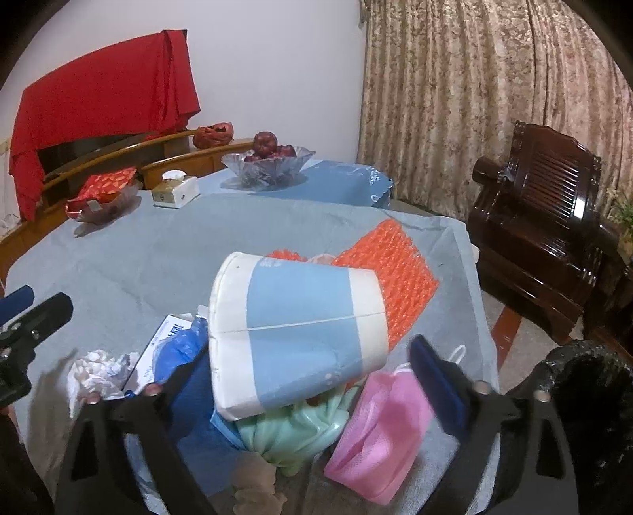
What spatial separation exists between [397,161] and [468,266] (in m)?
2.13

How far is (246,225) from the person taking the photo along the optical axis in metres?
0.40

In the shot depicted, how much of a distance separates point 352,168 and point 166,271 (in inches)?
29.89

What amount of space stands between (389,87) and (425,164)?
841mm

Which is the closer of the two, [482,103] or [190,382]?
[190,382]

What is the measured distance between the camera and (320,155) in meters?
2.07

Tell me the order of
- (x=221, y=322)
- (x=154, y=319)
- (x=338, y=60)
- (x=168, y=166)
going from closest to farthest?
(x=221, y=322) < (x=154, y=319) < (x=168, y=166) < (x=338, y=60)

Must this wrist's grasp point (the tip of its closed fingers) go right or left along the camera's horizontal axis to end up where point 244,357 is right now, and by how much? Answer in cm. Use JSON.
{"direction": "left", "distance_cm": 3.0}

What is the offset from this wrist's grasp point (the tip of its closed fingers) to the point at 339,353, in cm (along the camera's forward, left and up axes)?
(-4.0, -0.8, 0.5)

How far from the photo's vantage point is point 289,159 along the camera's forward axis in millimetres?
554

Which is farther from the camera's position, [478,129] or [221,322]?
[478,129]

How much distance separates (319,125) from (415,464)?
7.477ft

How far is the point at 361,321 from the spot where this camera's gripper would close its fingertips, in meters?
0.04

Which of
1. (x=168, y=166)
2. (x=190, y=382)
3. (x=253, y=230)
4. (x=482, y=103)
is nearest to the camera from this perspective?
(x=190, y=382)

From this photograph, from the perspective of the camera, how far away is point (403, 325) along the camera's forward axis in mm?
142

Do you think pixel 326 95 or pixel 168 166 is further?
pixel 326 95

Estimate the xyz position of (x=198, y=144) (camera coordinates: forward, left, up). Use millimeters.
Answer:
(1165, 698, 738)

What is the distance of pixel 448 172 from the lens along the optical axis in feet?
5.61

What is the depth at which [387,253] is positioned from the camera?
15.3 centimetres

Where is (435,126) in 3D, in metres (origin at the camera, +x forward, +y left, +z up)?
(1.609, -0.997, 1.205)

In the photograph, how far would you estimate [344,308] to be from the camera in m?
0.09

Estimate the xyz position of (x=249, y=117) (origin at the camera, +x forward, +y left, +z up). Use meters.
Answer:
(1.472, 0.495, 1.110)

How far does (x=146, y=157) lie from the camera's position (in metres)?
0.96

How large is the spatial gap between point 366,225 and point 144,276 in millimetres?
339

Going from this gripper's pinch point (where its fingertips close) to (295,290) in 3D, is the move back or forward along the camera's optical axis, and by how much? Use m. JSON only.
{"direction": "back", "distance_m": 0.029}

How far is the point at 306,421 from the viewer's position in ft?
0.35

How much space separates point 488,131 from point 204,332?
6.871ft
